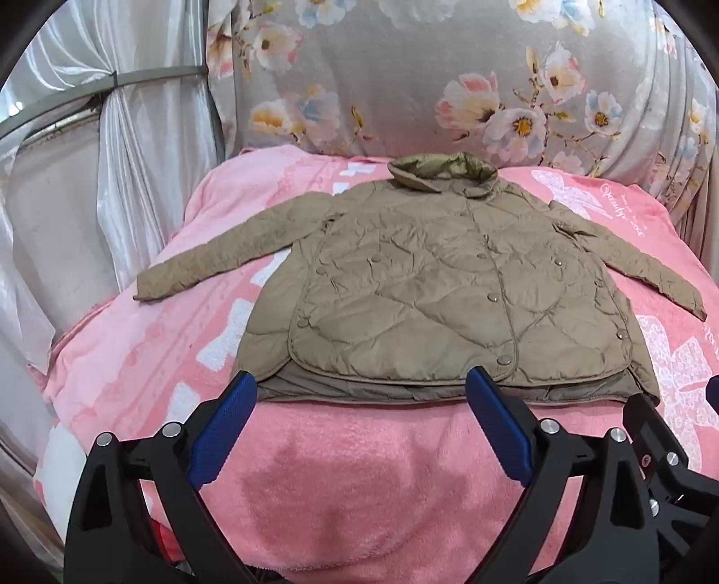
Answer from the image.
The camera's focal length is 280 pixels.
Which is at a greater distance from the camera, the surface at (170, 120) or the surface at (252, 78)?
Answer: The surface at (252, 78)
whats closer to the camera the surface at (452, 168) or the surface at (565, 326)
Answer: The surface at (565, 326)
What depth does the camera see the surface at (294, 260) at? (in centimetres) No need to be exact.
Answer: Roughly 38 cm
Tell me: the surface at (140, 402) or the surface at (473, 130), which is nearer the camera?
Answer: The surface at (140, 402)
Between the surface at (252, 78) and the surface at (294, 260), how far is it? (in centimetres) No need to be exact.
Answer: Roughly 65 cm
